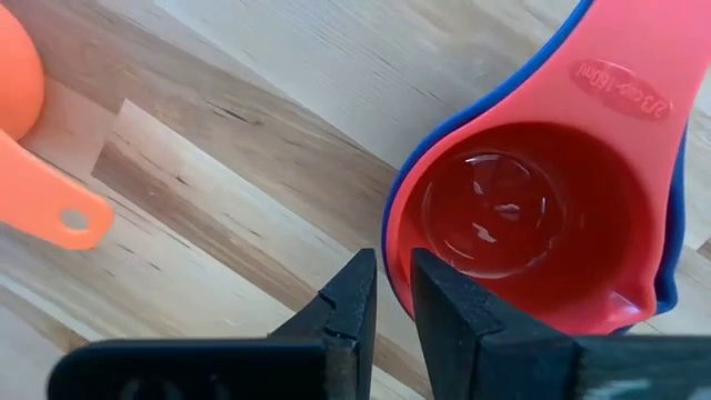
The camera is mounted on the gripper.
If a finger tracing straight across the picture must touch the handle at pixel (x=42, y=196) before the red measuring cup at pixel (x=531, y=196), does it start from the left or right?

left

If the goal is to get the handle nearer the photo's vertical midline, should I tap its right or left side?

left

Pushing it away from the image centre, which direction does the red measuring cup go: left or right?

right

